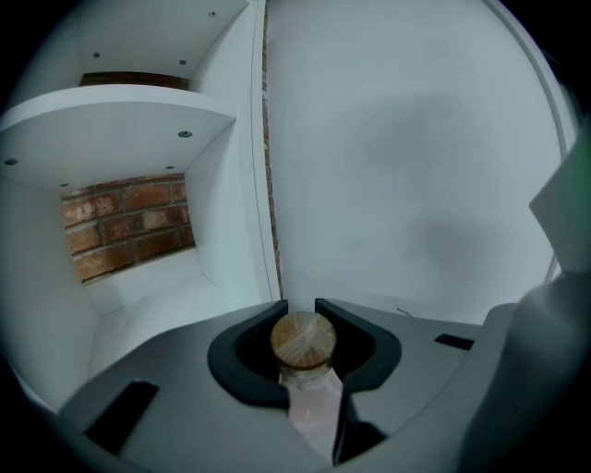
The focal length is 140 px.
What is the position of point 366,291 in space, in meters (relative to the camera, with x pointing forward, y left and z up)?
(0.407, -0.223, -0.182)

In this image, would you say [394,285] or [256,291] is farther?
[394,285]

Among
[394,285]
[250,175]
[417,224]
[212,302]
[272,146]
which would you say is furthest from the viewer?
[272,146]

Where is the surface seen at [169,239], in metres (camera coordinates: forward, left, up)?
(0.269, 0.310, -0.011)

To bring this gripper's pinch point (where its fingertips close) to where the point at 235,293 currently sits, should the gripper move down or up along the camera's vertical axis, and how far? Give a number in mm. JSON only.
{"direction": "down", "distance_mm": 25}

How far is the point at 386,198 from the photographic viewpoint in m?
0.317

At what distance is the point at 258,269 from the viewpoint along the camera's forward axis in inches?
5.32

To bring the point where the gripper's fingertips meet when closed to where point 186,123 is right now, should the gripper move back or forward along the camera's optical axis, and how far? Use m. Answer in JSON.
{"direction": "back", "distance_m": 0.025}

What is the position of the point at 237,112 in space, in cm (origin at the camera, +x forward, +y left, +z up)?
(9.6, 5.3, 11.1)

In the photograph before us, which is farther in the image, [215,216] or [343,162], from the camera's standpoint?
[343,162]

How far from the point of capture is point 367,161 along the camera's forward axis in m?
0.317

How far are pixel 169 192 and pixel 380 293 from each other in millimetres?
646

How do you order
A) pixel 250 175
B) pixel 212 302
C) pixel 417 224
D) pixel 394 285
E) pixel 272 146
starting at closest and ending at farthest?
pixel 250 175
pixel 212 302
pixel 417 224
pixel 394 285
pixel 272 146

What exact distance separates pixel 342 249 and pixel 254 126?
0.390 meters

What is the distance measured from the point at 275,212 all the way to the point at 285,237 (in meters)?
0.105

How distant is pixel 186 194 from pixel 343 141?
403mm

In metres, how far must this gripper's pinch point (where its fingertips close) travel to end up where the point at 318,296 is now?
0.457

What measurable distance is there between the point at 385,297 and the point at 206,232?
493mm

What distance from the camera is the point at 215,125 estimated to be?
0.334 feet

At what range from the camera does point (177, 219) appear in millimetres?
282

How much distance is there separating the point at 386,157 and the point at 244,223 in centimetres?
36.9

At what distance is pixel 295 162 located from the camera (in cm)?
43.3

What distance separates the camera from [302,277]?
0.541 meters

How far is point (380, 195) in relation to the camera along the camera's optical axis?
1.060 feet

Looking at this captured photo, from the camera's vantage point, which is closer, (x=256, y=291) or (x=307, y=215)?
(x=256, y=291)

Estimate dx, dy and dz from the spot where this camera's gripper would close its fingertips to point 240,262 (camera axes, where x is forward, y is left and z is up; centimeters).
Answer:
(3.3, 6.9, 2.4)

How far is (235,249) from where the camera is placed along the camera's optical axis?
0.466 feet
